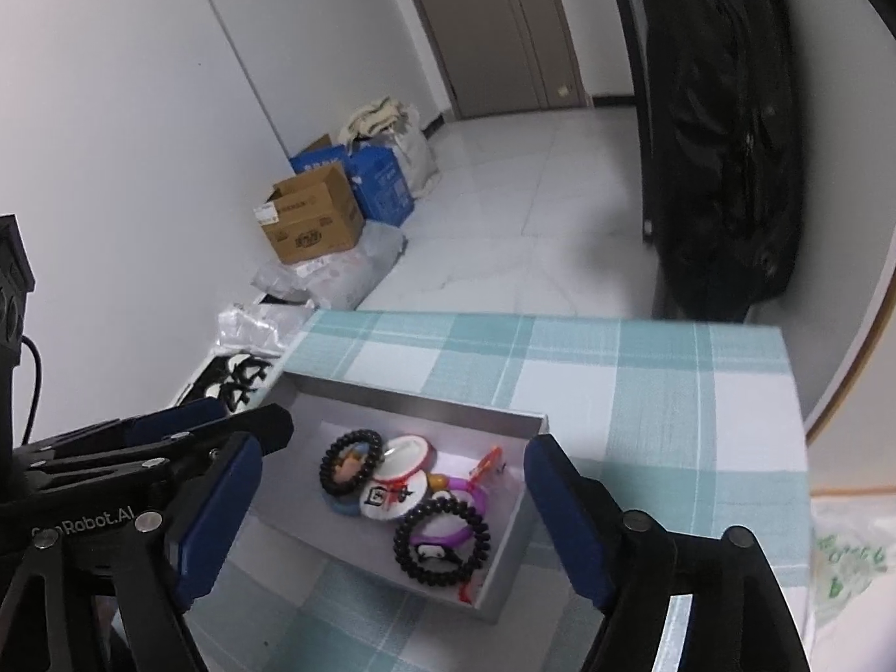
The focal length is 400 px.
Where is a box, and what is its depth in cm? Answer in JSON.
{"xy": [311, 217], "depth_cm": 111.9}
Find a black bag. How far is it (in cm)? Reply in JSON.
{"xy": [703, 217], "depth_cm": 30.6}
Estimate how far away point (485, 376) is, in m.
0.291
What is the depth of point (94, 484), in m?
0.078
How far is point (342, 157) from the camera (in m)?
1.213
